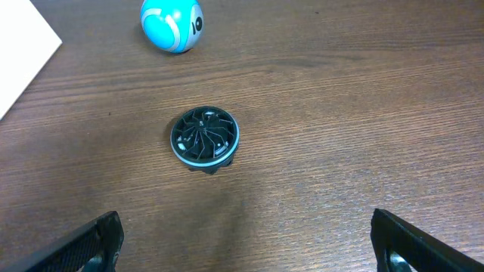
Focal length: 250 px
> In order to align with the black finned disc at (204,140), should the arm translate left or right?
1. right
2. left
2. left
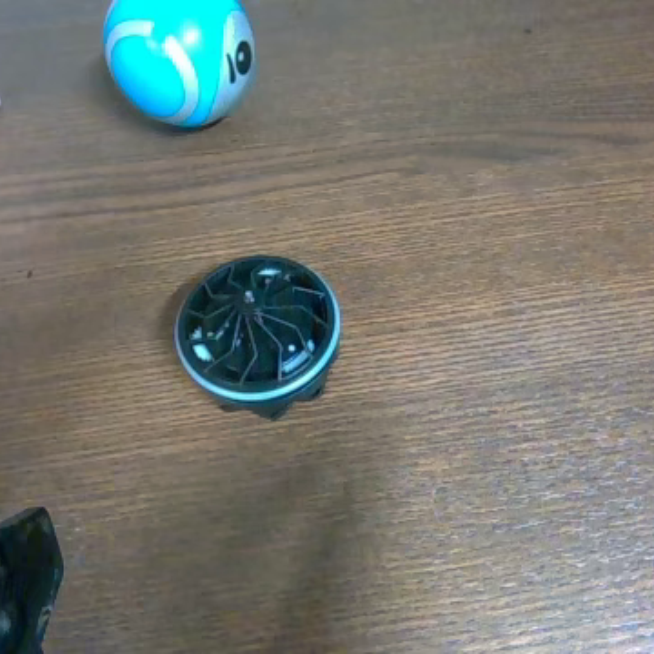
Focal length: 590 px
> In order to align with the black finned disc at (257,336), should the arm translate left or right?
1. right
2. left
2. left
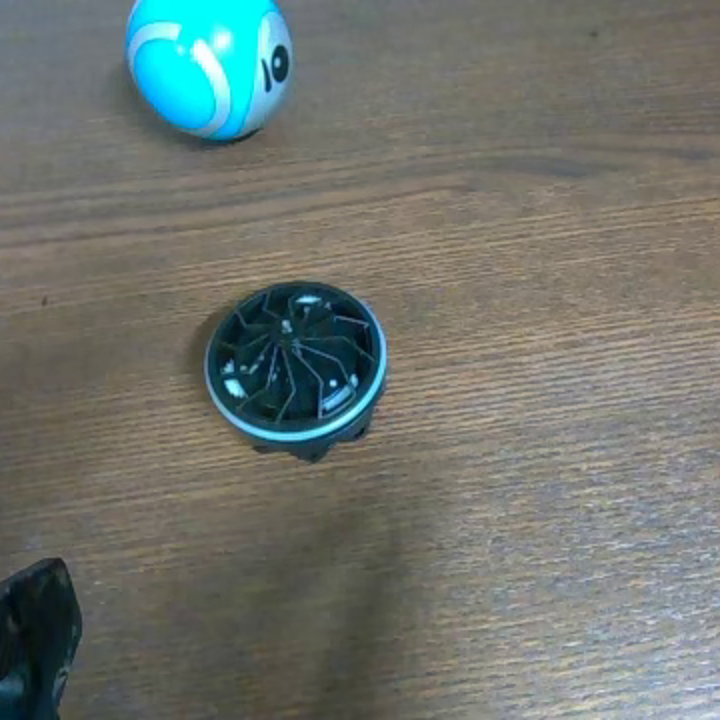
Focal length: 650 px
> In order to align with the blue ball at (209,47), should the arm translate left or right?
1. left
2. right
1. left
